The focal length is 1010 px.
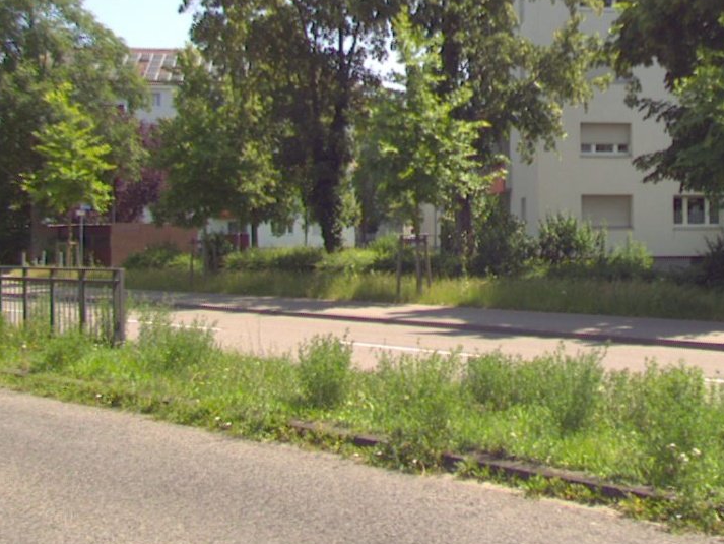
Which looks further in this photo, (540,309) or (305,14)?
(305,14)

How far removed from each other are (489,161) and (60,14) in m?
28.7

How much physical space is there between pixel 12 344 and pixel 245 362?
12.0 feet

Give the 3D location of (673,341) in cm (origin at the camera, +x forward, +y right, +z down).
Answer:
(1414, 443, 96)

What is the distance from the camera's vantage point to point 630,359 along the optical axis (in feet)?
41.0

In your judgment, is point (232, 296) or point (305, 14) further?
point (305, 14)

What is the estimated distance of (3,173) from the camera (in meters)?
47.6

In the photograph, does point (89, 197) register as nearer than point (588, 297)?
No

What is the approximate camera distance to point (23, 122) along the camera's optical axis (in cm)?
4519

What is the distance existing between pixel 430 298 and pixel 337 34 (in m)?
12.7

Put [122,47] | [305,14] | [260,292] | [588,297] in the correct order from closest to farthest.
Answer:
[588,297] → [260,292] → [305,14] → [122,47]

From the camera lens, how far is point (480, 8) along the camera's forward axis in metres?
26.8

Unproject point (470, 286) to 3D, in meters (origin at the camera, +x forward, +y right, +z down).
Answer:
(21.22, 2.31, 0.28)

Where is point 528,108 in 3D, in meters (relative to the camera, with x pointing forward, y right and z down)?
(25.80, 4.32, -4.12)

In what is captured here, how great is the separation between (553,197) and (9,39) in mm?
25518

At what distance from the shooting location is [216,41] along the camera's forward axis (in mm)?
33171

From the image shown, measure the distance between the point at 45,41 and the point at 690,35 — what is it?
112 ft

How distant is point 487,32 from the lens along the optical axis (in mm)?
27020

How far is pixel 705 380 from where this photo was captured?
1032cm

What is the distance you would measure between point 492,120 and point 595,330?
1169cm

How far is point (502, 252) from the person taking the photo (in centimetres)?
2557

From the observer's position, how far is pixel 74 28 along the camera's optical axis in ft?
166

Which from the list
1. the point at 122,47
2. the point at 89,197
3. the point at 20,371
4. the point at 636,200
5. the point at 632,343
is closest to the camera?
the point at 20,371
